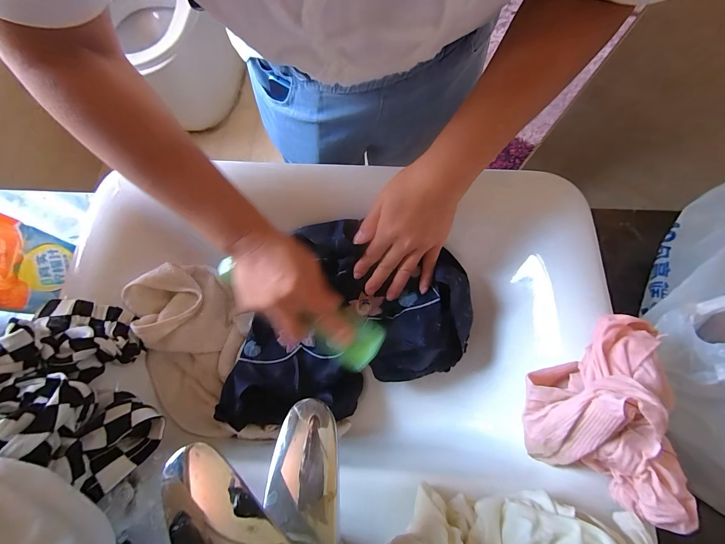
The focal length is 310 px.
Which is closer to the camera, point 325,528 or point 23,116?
point 325,528

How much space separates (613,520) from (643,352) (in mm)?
128

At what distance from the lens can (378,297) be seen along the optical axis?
14.67 inches

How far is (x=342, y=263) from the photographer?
1.192 ft

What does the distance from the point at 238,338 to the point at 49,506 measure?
20.7cm

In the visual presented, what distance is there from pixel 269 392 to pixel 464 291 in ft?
0.806

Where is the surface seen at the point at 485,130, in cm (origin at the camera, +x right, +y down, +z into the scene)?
(11.3, -13.0, 28.7)

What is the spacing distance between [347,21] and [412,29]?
0.049 meters

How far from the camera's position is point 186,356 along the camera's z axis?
0.357 meters

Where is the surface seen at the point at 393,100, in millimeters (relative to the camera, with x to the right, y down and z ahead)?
(37, -203, 370)

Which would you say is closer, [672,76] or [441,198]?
[441,198]

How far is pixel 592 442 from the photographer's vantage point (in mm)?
236

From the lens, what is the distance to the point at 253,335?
1.226ft

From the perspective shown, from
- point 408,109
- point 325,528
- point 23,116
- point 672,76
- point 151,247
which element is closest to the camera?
point 325,528

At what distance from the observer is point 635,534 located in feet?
0.725

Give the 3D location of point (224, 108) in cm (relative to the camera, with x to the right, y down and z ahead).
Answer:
(-56.4, -66.8, 127.8)

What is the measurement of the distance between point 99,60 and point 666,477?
20.14 inches

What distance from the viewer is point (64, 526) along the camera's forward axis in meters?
0.180

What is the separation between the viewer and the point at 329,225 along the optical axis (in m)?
0.343

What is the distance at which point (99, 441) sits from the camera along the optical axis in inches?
10.34

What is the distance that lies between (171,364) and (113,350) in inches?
2.71

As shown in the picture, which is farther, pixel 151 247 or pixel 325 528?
pixel 151 247

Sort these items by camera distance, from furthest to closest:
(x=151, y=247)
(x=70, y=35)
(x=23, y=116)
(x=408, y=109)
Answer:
(x=23, y=116), (x=408, y=109), (x=151, y=247), (x=70, y=35)
